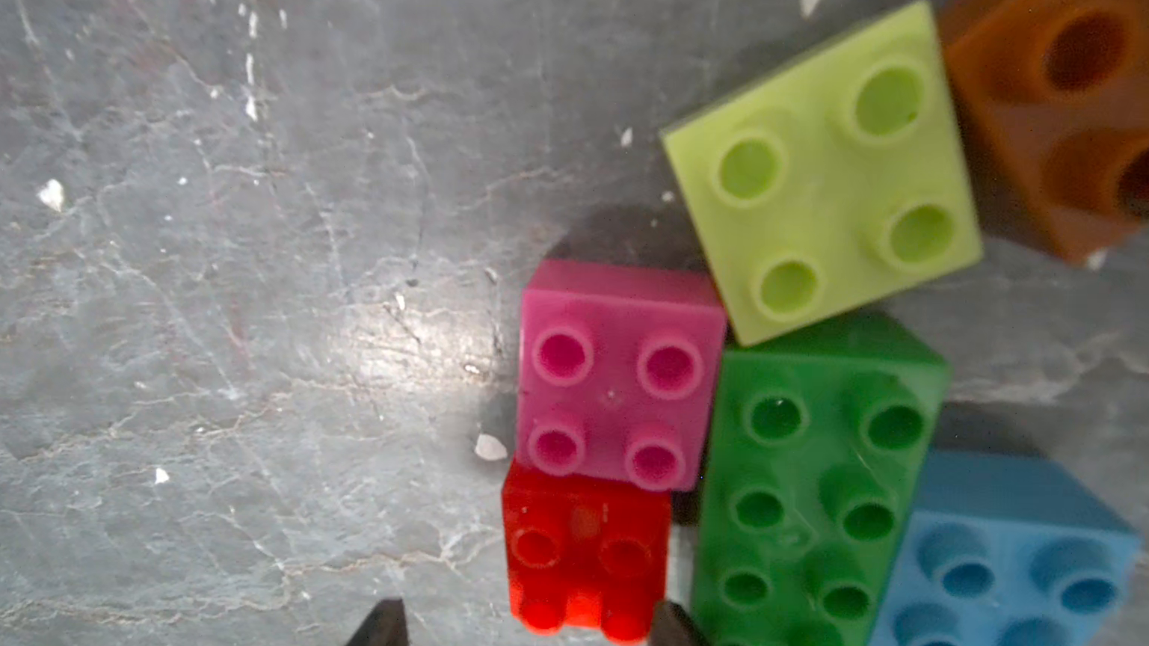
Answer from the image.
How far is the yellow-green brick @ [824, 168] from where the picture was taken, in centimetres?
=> roughly 6.5cm
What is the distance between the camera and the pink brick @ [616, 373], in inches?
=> roughly 3.2in
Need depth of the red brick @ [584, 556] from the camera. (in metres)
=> roughly 0.095m
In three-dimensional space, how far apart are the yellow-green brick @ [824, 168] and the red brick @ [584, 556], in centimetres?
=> roughly 7.2cm
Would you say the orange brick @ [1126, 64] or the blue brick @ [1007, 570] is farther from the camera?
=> the blue brick
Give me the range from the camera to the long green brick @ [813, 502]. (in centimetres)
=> roughly 8.2cm
